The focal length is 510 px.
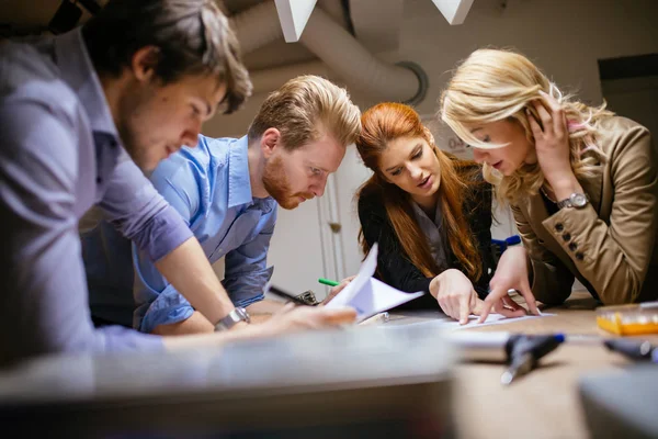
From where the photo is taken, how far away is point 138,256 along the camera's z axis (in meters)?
0.80

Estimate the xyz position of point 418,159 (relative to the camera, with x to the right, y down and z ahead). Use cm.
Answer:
(20, -14, 116)

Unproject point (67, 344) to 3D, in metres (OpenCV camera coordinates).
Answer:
(-0.23, 0.11, 0.45)

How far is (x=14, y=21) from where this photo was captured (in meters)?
0.70

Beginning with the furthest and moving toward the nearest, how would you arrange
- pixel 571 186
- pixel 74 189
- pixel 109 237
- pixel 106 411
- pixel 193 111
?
1. pixel 571 186
2. pixel 109 237
3. pixel 193 111
4. pixel 74 189
5. pixel 106 411

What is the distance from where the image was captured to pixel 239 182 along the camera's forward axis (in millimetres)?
975

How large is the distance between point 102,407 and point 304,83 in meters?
0.74

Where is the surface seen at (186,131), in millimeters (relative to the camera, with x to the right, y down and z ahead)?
(-169, -105, 608)

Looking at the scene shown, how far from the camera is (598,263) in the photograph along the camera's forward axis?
93 centimetres

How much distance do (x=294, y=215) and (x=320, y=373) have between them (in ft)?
2.18

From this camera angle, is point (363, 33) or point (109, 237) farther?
point (363, 33)

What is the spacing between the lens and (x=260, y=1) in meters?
0.85

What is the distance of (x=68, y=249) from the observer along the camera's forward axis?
18.2 inches

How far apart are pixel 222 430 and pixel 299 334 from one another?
22 centimetres

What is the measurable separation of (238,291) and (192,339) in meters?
0.40

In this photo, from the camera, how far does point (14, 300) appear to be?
0.44m

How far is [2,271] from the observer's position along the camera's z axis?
0.43 m

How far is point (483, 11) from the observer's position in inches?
44.7

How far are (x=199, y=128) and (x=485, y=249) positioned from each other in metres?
0.70

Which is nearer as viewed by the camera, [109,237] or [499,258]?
[109,237]

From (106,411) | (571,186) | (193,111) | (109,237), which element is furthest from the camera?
(571,186)

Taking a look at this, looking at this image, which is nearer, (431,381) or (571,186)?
(431,381)

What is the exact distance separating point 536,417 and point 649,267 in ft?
2.69
